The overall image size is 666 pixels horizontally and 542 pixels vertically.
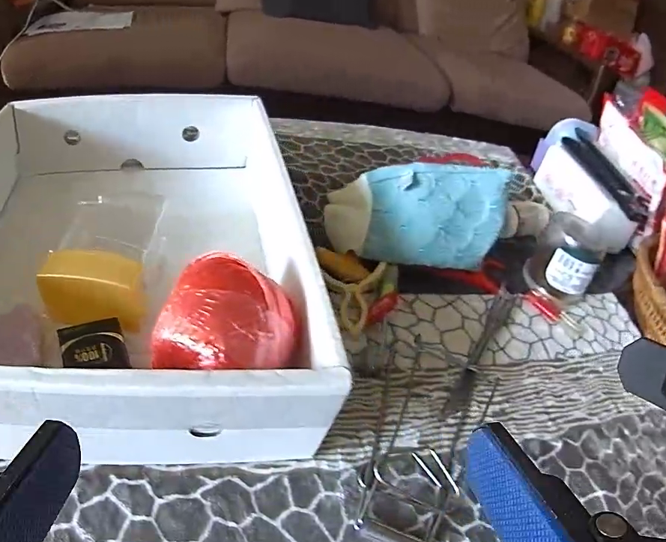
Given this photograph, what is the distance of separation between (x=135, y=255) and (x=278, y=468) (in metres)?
0.203

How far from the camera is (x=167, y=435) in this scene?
258 millimetres

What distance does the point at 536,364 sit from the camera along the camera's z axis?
17.58 inches

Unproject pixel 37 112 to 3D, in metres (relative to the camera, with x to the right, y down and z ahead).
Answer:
(-0.347, -0.197, 0.450)

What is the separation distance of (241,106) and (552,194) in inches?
19.75

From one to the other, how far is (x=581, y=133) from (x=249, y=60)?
819 millimetres

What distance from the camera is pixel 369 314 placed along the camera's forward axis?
0.429 m

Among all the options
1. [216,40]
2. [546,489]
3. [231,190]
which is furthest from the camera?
[216,40]

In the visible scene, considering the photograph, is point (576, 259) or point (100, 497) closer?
point (100, 497)

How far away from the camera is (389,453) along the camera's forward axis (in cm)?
33.9

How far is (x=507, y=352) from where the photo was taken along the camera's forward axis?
0.451 metres

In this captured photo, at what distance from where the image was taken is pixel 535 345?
0.467m

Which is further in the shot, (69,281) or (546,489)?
(69,281)

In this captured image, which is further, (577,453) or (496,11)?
(496,11)

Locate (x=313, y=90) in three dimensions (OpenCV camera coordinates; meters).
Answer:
(-0.042, -0.481, 1.170)

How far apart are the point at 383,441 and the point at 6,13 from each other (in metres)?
1.311

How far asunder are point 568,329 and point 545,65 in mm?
1580

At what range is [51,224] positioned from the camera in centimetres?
43.7

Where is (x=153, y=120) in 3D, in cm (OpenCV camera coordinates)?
(-21.0, -18.4, 50.6)

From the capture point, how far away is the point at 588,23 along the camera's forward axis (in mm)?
1780

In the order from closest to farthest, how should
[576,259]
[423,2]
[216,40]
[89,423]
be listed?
1. [89,423]
2. [576,259]
3. [216,40]
4. [423,2]

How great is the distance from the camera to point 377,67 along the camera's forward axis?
1197 millimetres

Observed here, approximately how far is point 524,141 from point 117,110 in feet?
4.347
